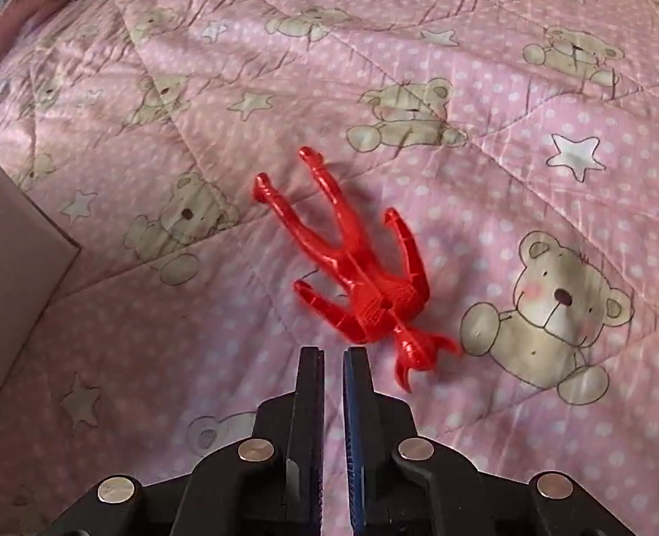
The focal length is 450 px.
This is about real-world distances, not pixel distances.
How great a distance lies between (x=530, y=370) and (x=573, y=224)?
65 mm

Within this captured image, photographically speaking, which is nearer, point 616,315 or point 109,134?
point 616,315

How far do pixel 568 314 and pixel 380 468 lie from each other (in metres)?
0.106

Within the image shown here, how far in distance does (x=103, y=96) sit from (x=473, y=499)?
367mm

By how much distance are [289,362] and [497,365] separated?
0.076m

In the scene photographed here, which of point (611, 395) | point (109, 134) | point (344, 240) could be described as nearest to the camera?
point (611, 395)

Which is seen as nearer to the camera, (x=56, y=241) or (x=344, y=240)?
(x=344, y=240)

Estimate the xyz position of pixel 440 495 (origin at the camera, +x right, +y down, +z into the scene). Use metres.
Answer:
(0.018, 0.038, 0.066)

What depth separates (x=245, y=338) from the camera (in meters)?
0.176

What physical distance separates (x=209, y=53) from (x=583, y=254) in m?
0.282

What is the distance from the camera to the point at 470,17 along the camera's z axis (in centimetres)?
25.4

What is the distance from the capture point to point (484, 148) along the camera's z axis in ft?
0.640

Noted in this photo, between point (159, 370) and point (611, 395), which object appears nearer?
point (611, 395)

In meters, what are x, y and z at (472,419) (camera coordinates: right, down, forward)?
(0.047, 0.051, 0.139)

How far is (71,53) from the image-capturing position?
368 mm

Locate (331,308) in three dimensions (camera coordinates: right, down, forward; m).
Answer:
(0.001, 0.015, 0.169)

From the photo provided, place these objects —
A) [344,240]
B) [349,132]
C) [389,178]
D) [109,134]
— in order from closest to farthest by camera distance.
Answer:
[344,240] → [389,178] → [349,132] → [109,134]

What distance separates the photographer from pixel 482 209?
178 mm

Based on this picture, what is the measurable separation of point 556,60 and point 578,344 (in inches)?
6.72

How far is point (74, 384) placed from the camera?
0.184 metres

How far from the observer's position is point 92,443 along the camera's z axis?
0.544 ft

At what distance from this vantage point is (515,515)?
2.60 inches

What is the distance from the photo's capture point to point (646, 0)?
23.3 centimetres
